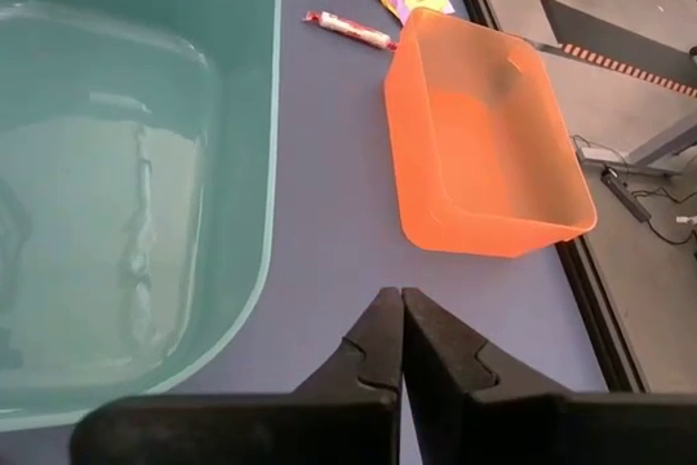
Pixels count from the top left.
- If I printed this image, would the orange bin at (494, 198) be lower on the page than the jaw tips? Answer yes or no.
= no
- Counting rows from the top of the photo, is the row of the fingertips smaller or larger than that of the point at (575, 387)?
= smaller
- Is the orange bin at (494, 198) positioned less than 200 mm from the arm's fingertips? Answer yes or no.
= no
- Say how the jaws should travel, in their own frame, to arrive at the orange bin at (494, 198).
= right 102 mm, down 40 mm, forward 246 mm
